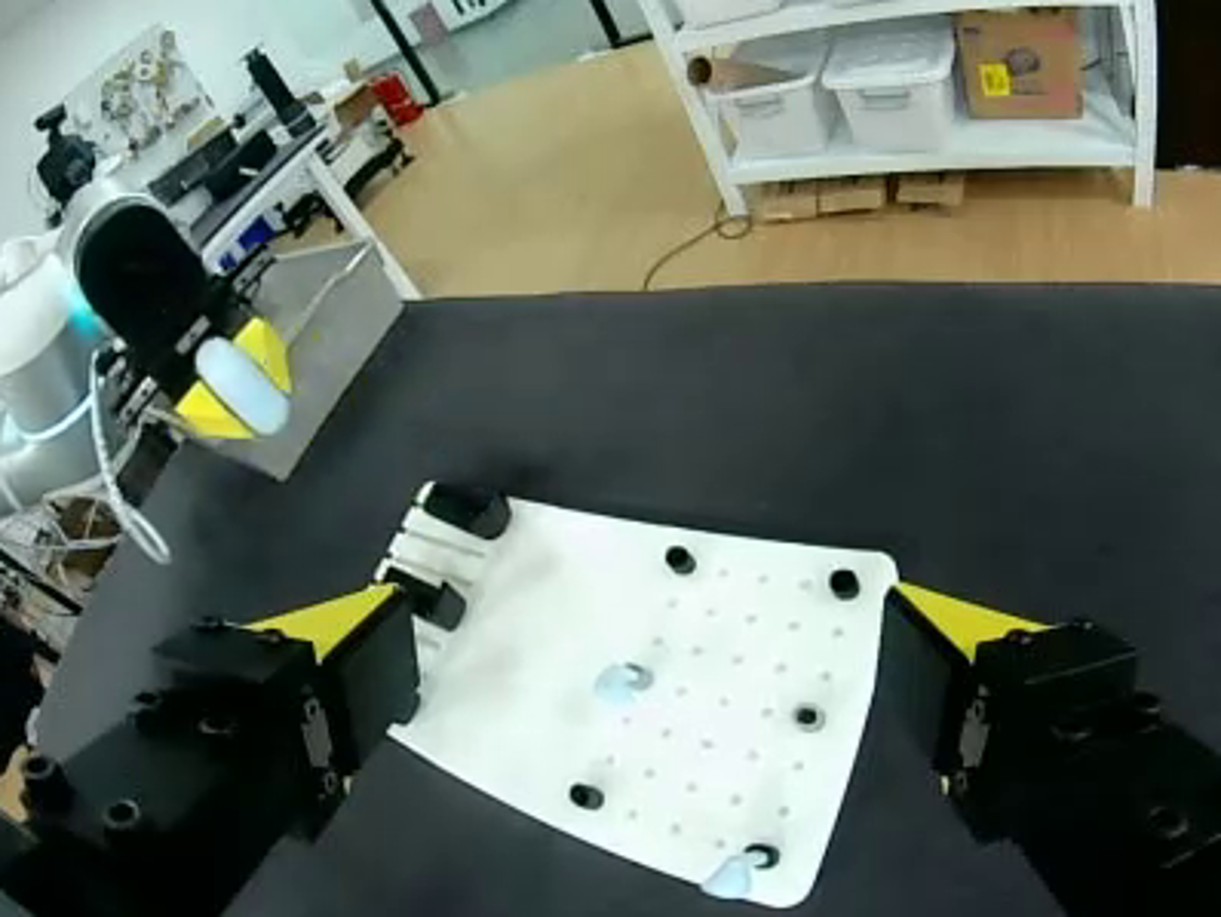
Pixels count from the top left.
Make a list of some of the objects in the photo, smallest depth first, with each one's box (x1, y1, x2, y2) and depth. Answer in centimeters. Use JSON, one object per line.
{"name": "white perforated board", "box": [390, 500, 896, 908], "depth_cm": 25.5}
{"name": "white metal shelf", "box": [730, 89, 1135, 187], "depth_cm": 126.3}
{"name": "cardboard box", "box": [957, 9, 1083, 120], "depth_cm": 127.6}
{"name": "white plastic storage bin", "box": [822, 18, 957, 153], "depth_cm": 133.8}
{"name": "cardboard box", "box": [896, 172, 966, 205], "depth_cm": 155.0}
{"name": "white plastic storage bin", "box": [712, 34, 841, 159], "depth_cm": 155.7}
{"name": "cardboard box", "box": [819, 175, 887, 215], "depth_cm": 164.6}
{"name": "cardboard box", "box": [755, 181, 819, 224], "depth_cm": 175.1}

